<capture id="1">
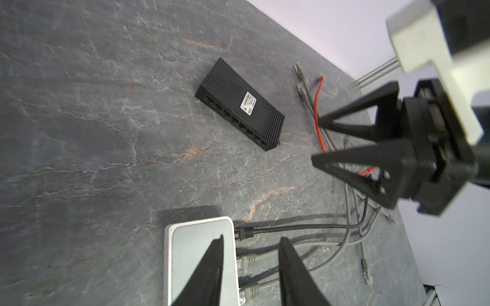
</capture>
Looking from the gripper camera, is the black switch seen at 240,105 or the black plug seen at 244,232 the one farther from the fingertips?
black switch
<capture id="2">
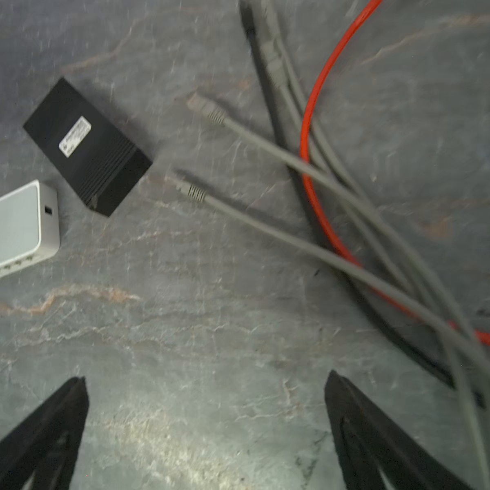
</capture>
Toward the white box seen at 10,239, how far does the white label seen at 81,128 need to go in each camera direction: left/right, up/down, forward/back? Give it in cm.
left: 7.0, down: 10.0, forward: 0.2
